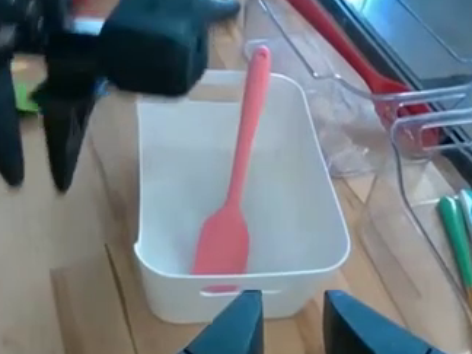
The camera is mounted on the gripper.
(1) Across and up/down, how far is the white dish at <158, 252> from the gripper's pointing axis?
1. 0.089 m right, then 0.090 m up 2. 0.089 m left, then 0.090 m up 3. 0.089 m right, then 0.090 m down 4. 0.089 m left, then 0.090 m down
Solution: 4. 0.089 m left, then 0.090 m down
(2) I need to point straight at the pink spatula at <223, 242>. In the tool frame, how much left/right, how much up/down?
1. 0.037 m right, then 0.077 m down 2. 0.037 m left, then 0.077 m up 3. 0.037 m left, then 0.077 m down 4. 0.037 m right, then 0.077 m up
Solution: 3. 0.037 m left, then 0.077 m down
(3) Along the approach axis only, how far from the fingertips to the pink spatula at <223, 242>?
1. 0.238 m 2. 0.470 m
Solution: 1. 0.238 m
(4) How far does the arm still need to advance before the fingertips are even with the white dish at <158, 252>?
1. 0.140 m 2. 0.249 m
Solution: 2. 0.249 m
